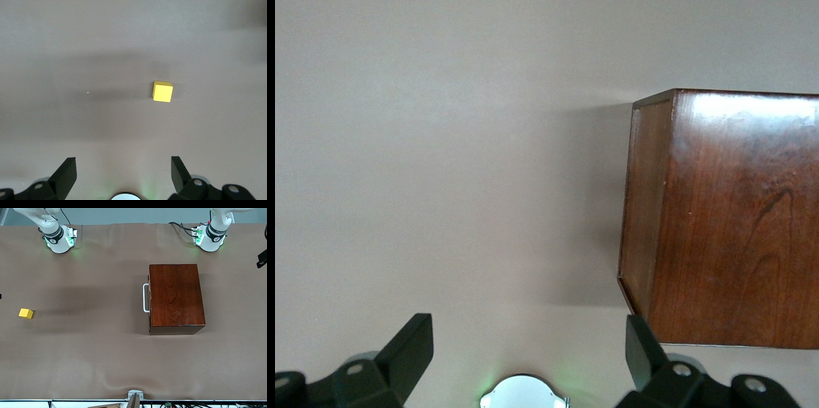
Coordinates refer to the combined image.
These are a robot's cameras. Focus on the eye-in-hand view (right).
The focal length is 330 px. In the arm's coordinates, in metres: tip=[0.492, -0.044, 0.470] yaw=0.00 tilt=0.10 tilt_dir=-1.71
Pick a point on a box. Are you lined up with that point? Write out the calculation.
Box: pixel (725, 217)
Going straight down, the gripper lands at: (547, 193)
Error right in the image ≈ 0.234 m
Error up in the image ≈ -0.003 m
Image right, in the arm's axes = (cos(yaw), sin(yaw)) = (cos(0.00), sin(0.00)) = (1.000, 0.000)
Image up, in the arm's axes = (-sin(yaw), cos(yaw)) = (0.000, 1.000)
Move = error right × image right + error up × image up = 0.234 × (1.000, 0.000) + (-0.003) × (0.000, 1.000) = (0.234, -0.003) m
Target = tip + move = (0.492, -0.044) + (0.234, -0.003) = (0.726, -0.047) m
Distance to move = √(0.234² + (-0.003)²) = 0.234 m
Lined up (within 0.02 m)? 0.234 ≥ 0.02, so no
